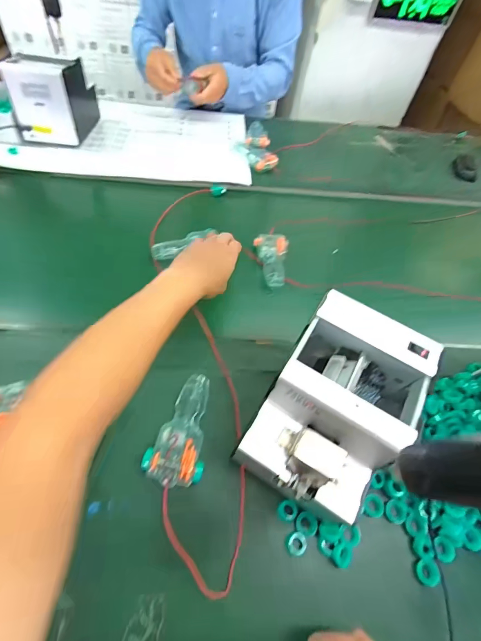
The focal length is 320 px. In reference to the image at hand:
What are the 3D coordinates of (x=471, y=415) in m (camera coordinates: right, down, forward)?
(0.301, 0.125, 0.430)

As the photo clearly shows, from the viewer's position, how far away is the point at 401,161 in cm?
91.2

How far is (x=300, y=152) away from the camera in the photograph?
43.08 inches

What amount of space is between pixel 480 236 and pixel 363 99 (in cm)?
85.9

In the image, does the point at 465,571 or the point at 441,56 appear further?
the point at 441,56

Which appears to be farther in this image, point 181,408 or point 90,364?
point 181,408

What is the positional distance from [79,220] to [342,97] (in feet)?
4.584

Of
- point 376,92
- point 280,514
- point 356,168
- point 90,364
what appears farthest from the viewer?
point 376,92

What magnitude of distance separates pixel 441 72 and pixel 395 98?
1.220ft

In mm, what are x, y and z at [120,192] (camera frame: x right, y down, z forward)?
(-382, -403, 986)

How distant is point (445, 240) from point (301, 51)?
1155mm

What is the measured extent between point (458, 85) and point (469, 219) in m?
0.661

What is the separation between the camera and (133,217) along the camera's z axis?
3.416ft

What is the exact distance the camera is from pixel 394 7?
4.281ft

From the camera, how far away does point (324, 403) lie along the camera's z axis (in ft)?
0.927

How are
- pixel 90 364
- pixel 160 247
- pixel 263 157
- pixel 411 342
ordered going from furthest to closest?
pixel 263 157, pixel 160 247, pixel 411 342, pixel 90 364

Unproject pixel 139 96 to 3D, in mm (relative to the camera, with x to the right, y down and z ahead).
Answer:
(-489, -1077, 1507)

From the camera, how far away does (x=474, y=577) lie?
0.346 metres

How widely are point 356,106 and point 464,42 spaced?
54.5cm

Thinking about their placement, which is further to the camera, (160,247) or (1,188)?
(1,188)

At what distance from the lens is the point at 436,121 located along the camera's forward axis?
1.766m

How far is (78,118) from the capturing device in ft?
2.322

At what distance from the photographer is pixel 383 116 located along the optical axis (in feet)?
5.342
